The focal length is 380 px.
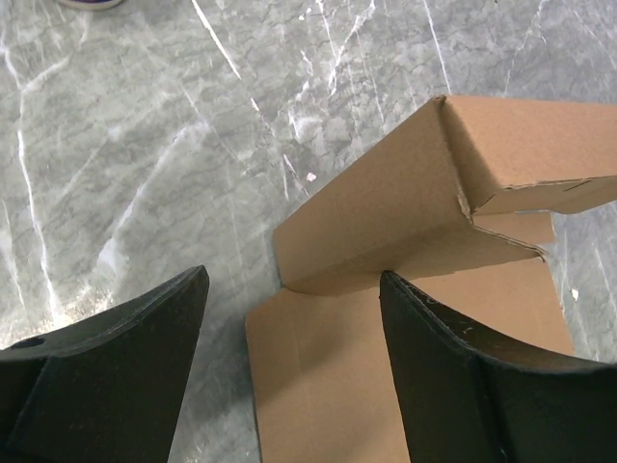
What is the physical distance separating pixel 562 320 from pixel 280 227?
0.772 ft

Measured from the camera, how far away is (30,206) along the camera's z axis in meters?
0.174

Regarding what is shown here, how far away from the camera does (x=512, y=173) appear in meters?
0.087

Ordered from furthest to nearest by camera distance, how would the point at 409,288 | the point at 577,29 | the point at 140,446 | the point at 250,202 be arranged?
the point at 577,29 > the point at 250,202 > the point at 409,288 > the point at 140,446

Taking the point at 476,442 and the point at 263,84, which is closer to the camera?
the point at 476,442

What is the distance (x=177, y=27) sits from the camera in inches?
8.92

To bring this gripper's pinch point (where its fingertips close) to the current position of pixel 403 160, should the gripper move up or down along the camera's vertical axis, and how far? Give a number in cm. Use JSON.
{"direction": "up", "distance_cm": 3.8}

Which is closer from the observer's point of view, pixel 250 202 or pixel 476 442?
pixel 476 442

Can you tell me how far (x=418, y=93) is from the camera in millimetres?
293

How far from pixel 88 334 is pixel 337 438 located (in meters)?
0.160

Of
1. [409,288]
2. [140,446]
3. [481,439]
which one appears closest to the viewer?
[481,439]

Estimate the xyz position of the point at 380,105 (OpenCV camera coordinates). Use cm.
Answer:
(5.3, -9.3, 27.4)

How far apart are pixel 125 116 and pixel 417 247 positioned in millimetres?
171

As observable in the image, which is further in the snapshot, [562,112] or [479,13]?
[479,13]

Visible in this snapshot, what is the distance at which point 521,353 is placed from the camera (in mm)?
73

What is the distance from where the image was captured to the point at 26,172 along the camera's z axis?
177mm

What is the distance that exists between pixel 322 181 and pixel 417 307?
0.147m

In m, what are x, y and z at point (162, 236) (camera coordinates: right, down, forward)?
(-0.075, 0.001, 0.194)

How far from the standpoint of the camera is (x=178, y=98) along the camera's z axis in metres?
0.216

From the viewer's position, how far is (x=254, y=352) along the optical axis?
0.195 meters

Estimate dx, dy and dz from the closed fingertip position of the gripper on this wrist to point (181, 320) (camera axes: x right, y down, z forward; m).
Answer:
(-0.035, 0.010, -0.027)

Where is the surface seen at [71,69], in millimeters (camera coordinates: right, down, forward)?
(-124, -86, 196)

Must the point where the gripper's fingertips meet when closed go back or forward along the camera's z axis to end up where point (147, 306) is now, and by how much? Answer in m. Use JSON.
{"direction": "back", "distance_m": 0.047}

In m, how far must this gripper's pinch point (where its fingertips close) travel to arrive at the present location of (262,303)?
0.062

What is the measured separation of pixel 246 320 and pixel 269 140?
0.109m

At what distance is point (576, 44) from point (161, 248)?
18.88 inches

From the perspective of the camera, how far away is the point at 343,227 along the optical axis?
0.141m
